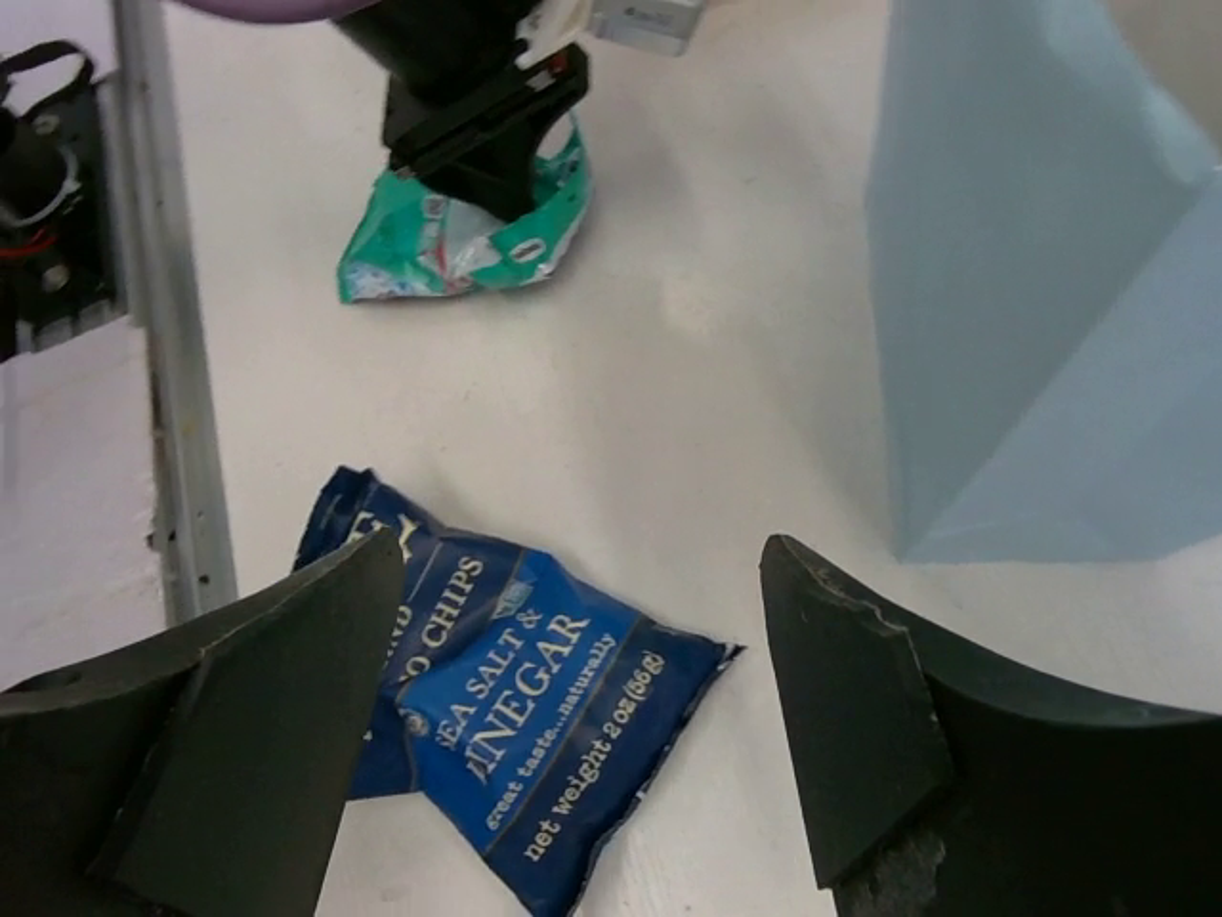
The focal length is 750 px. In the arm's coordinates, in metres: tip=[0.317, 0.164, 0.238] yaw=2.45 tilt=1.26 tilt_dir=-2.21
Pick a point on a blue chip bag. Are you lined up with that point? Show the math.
Blue chip bag: at (541, 698)
Where the gripper would land if it went straight down: (674, 662)
Error right in the image ≈ -0.053 m
Error up in the image ≈ -0.016 m
Image right, in the arm's axes = (cos(yaw), sin(yaw)) = (cos(2.45), sin(2.45)) = (-0.770, 0.638)
Image up, in the arm's axes = (-sin(yaw), cos(yaw)) = (-0.638, -0.770)
Move = error right · image right + error up · image up = -0.053 · (-0.770, 0.638) + (-0.016) · (-0.638, -0.770) = (0.051, -0.021) m
New position = tip + move = (0.317, 0.164) + (0.051, -0.021) = (0.368, 0.143) m
Distance to move = √(0.051² + (-0.021)²) = 0.055 m
Lined up (within 0.02 m)? 0.055 ≥ 0.02, so no
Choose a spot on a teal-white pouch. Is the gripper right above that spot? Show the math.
Teal-white pouch: at (422, 243)
Where the gripper would land if it went straight down: (674, 662)
Error right in the image ≈ -0.137 m
Error up in the image ≈ 0.233 m
Image right, in the arm's axes = (cos(yaw), sin(yaw)) = (cos(2.45), sin(2.45)) = (-0.770, 0.638)
Image up, in the arm's axes = (-sin(yaw), cos(yaw)) = (-0.638, -0.770)
Move = error right · image right + error up · image up = -0.137 · (-0.770, 0.638) + 0.233 · (-0.638, -0.770) = (-0.043, -0.267) m
New position = tip + move = (0.317, 0.164) + (-0.043, -0.267) = (0.274, -0.103) m
Distance to move = √((-0.043)² + (-0.267)²) = 0.270 m
Lined up (within 0.02 m)? 0.270 ≥ 0.02, so no
